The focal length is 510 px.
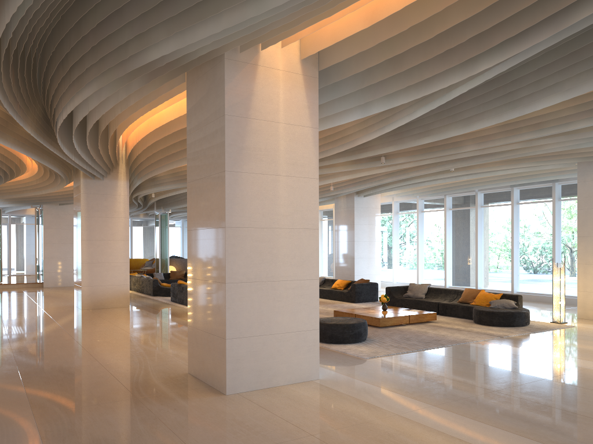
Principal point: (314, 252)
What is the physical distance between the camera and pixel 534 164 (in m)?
11.7

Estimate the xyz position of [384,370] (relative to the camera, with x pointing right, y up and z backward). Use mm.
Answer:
(935, -1589, -6862)

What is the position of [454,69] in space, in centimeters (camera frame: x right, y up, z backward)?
(159, 207, -580)

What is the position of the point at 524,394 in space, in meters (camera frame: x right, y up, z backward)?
(2.34, -1.59, -5.71)

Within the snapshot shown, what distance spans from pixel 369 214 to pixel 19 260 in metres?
20.2

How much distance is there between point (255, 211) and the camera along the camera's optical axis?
19.4 ft

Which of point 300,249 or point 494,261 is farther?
point 494,261

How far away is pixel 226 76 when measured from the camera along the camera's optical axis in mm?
5704

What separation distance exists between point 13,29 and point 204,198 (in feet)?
8.27

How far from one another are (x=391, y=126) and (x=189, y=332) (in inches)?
173

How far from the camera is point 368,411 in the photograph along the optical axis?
5124 millimetres

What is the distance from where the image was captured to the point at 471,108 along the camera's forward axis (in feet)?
25.9

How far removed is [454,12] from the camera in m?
4.86

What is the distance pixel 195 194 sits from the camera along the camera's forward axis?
6.48m

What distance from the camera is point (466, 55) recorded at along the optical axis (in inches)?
209

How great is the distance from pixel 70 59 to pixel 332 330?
5433mm

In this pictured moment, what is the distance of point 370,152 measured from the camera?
34.2ft

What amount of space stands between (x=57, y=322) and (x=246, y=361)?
7493 millimetres

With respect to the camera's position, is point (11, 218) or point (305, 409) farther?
point (11, 218)

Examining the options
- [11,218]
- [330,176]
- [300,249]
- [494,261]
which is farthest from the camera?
[11,218]

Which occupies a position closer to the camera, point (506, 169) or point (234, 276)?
point (234, 276)

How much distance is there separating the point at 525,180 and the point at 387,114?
336 inches

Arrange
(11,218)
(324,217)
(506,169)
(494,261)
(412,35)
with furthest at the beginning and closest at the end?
(11,218)
(324,217)
(494,261)
(506,169)
(412,35)
